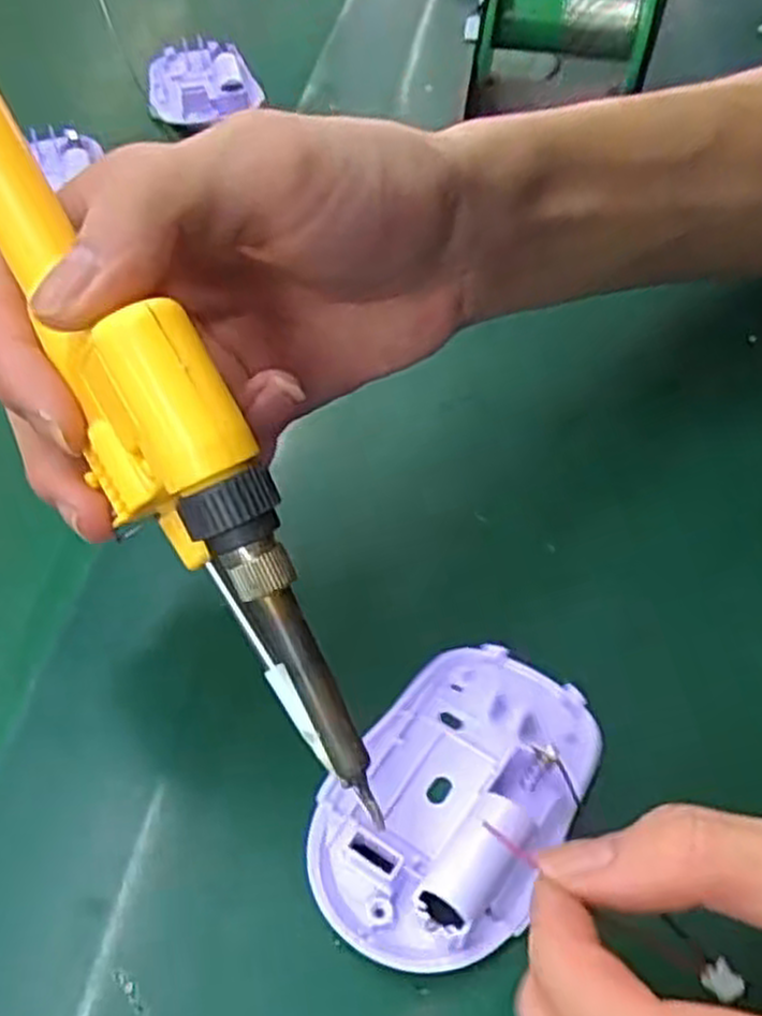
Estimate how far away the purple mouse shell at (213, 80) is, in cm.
49.3
